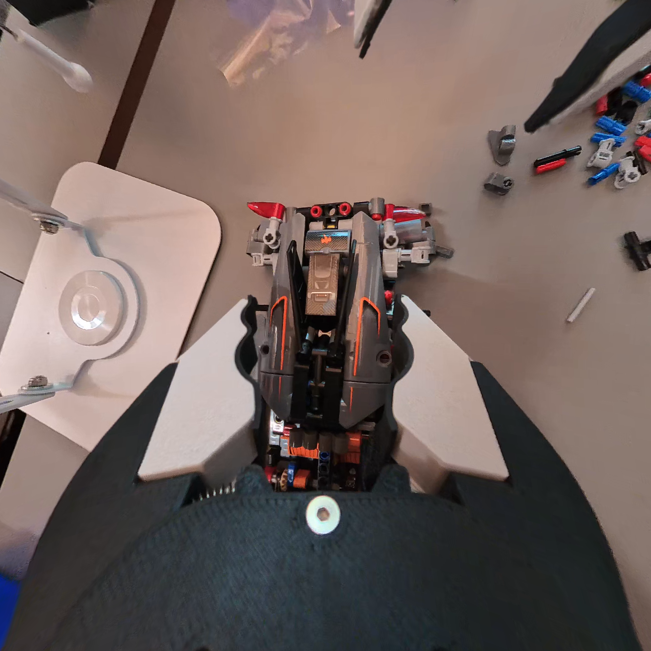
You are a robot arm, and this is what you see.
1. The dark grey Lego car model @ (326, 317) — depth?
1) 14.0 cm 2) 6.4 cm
1)
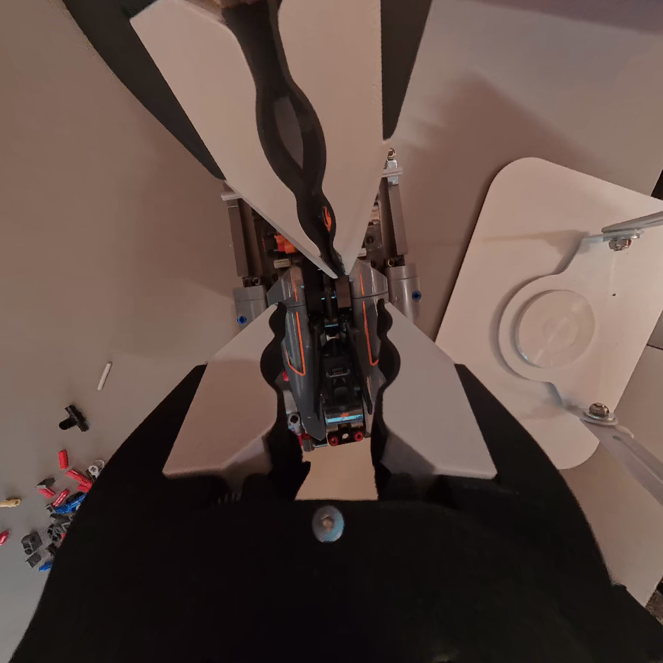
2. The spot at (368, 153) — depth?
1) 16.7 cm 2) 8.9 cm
2)
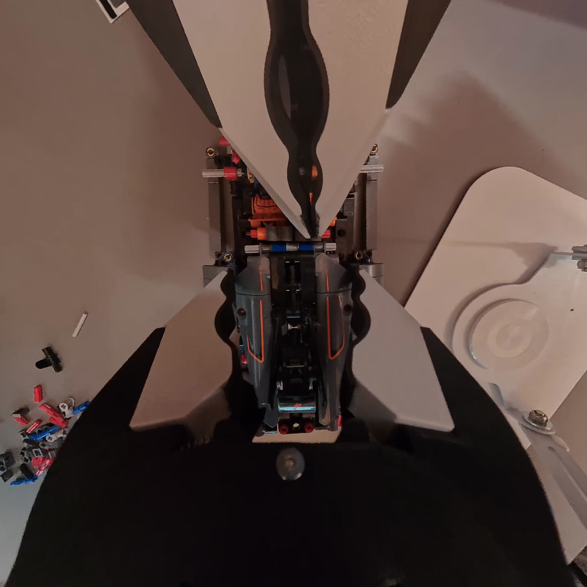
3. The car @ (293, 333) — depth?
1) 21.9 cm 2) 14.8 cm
2)
